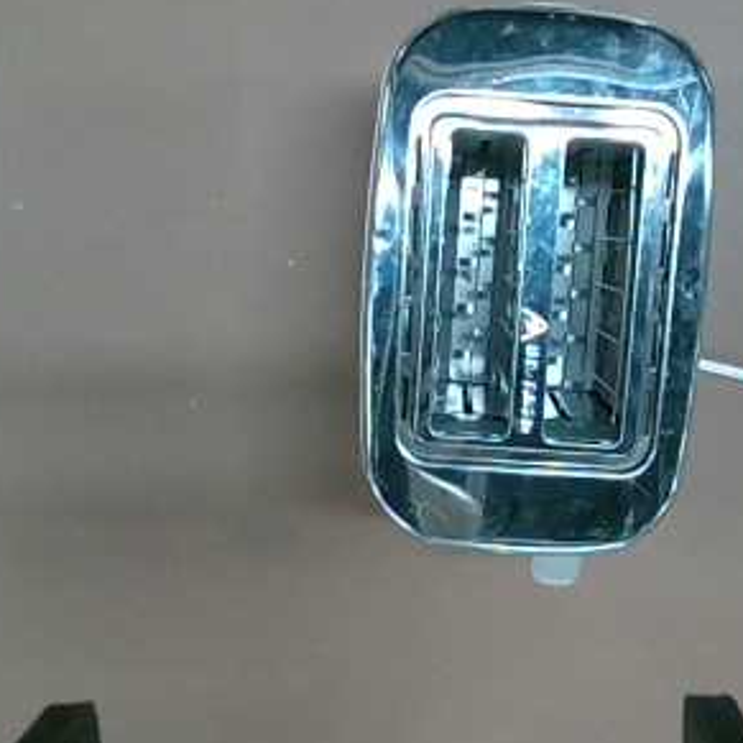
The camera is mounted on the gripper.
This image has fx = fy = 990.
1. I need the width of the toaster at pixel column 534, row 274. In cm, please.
~15.4 cm
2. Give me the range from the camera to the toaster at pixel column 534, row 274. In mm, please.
~447 mm
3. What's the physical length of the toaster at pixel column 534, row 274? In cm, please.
~24.5 cm
